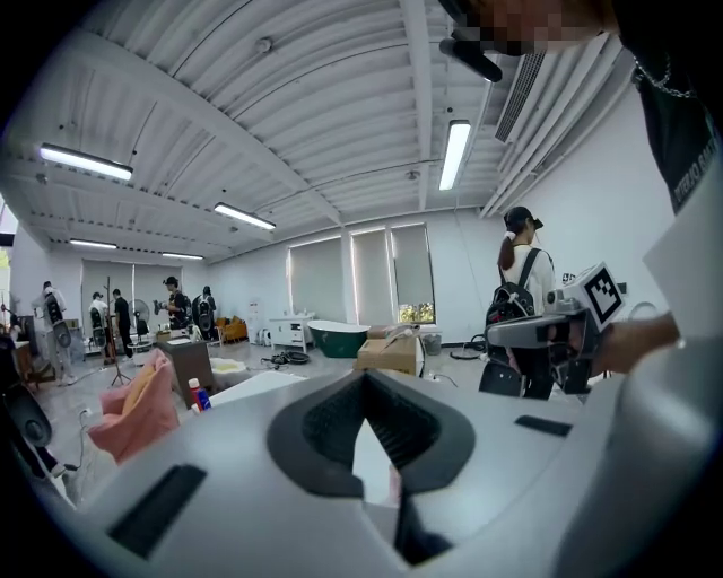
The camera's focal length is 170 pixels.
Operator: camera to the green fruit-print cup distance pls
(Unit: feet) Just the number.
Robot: not in view
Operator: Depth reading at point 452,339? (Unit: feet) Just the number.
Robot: 10.3
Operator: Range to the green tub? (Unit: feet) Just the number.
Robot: 9.9
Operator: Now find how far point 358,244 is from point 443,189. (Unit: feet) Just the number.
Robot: 7.2
